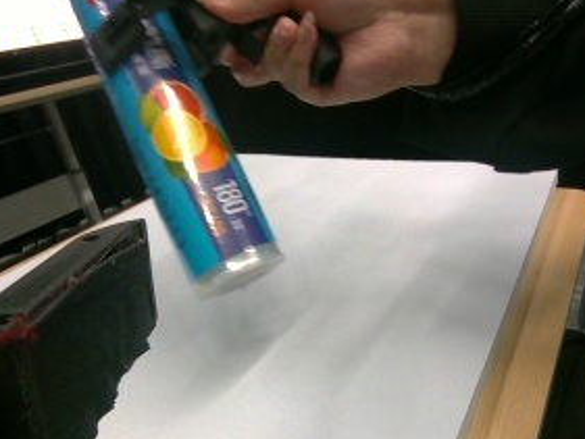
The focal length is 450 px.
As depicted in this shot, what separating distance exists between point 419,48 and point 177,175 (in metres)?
0.154

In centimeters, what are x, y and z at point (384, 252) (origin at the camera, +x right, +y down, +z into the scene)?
(8.6, 3.1, 41.5)

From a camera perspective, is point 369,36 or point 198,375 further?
point 198,375

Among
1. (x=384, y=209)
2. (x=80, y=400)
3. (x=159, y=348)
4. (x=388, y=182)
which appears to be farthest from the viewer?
(x=388, y=182)

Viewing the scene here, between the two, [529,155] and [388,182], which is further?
[388,182]

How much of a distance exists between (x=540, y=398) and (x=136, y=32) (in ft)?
1.074

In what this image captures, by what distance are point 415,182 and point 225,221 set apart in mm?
350

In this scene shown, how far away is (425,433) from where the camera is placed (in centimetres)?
23.6

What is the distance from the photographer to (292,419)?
26.4 centimetres

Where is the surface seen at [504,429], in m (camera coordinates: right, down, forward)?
(0.121, 0.120, 0.247)

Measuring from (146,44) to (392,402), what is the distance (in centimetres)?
26.2

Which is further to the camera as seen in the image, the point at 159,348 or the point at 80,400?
the point at 159,348

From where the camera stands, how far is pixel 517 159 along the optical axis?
10.47 inches

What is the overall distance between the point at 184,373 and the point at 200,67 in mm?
208

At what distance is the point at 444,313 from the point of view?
1.057ft

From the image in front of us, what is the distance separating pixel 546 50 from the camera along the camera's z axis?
232mm

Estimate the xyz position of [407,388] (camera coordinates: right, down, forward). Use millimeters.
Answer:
(69, 102, 267)

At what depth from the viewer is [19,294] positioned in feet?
0.223

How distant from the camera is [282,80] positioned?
281 mm

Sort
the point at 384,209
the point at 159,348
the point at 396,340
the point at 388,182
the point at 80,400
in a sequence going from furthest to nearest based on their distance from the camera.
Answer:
the point at 388,182
the point at 384,209
the point at 159,348
the point at 396,340
the point at 80,400

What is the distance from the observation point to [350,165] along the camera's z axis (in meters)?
0.652

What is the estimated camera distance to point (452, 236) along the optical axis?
0.420m

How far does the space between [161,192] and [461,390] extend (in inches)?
8.38
